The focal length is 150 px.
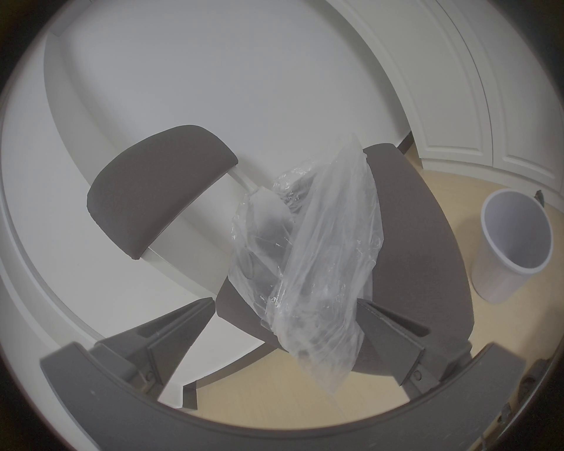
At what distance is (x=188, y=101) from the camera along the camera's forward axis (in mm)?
407

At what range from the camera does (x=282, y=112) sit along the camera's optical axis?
53.1cm

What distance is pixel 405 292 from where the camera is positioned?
0.090 metres

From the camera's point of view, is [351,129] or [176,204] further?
[351,129]

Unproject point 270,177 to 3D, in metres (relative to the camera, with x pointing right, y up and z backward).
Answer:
(-0.043, 0.199, -0.607)

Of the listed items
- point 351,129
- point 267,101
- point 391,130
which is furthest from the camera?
point 391,130

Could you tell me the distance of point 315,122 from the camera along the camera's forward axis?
58.5cm

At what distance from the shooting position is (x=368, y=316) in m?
0.072

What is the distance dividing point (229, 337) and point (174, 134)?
25.57 inches

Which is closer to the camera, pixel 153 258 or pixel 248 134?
pixel 153 258

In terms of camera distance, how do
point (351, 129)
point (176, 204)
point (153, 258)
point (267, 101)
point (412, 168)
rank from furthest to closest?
point (351, 129) → point (267, 101) → point (176, 204) → point (153, 258) → point (412, 168)

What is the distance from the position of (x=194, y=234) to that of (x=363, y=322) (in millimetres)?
615

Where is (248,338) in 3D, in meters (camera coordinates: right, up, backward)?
(-0.121, -0.407, -0.466)

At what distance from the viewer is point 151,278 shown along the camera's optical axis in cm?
33.0

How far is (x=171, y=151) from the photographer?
0.952ft

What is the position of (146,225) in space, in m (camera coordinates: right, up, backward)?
(-0.247, 0.002, -0.222)

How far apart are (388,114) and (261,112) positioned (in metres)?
0.799

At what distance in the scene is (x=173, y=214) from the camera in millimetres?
271

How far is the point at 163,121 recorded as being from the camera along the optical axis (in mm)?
402

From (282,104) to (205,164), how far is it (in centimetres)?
42.9

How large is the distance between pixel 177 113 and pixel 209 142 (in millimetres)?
257

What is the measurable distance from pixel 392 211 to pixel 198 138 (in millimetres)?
470

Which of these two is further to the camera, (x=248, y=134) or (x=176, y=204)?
(x=248, y=134)
